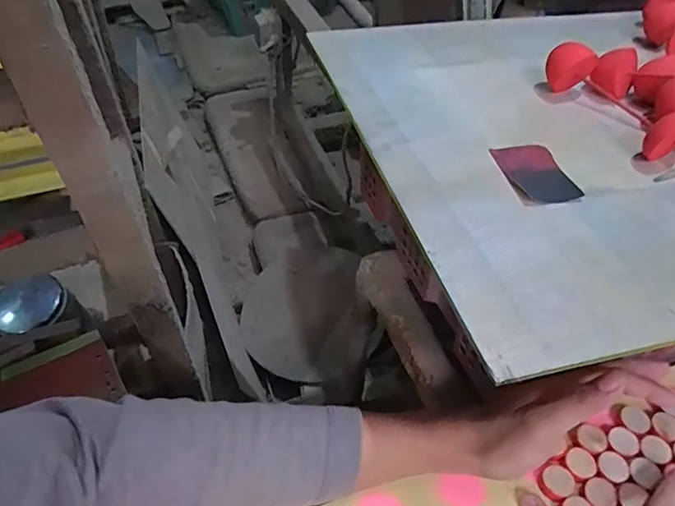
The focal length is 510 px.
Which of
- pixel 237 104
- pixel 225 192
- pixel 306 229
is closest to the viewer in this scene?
pixel 306 229

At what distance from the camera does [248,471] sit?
32.5 cm

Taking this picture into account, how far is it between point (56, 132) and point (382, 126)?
23.4cm

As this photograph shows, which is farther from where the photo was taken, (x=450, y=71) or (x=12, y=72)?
(x=450, y=71)

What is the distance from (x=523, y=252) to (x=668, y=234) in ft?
0.305

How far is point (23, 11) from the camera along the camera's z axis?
287mm

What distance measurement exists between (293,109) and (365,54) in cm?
112.4

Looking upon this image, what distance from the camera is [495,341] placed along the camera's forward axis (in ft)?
0.800

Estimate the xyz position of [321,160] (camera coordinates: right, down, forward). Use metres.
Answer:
(-0.043, -0.252, 1.382)

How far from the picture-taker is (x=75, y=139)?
36.5 centimetres

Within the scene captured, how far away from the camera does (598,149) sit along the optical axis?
366 millimetres

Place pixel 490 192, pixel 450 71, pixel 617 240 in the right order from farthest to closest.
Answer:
1. pixel 450 71
2. pixel 490 192
3. pixel 617 240

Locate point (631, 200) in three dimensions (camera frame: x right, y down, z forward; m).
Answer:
(0.189, -0.034, 0.325)

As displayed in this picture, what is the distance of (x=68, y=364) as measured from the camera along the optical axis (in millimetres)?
510

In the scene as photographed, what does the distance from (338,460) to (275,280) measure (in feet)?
2.676

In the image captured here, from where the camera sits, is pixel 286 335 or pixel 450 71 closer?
pixel 450 71

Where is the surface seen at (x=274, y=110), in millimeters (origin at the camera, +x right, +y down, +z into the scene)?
(-199, -448, 1591)

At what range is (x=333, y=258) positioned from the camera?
47.03 inches

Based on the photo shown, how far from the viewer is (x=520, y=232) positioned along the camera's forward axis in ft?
0.987

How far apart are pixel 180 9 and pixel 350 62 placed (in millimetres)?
2062

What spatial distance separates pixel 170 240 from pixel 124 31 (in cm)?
167.9

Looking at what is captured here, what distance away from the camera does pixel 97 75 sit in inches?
25.91

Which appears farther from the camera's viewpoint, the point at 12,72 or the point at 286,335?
the point at 286,335
